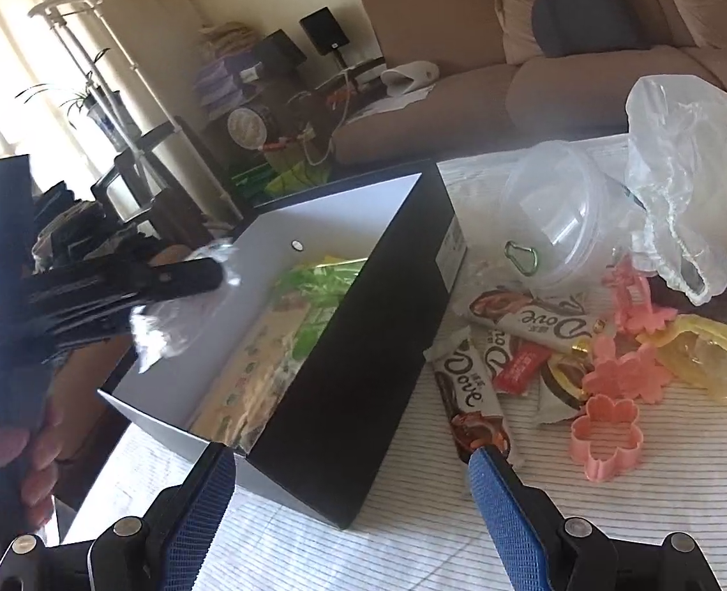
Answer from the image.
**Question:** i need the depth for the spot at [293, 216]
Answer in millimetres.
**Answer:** 508

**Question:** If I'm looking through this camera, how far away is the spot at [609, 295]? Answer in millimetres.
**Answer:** 282

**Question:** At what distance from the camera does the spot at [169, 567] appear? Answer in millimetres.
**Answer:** 58

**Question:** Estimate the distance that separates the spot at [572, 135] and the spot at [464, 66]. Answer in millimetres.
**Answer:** 645

